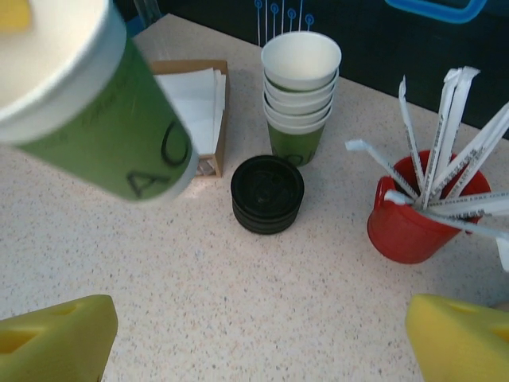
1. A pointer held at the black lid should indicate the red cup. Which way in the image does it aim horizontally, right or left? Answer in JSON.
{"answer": "right"}
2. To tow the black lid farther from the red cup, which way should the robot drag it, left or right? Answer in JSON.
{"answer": "left"}
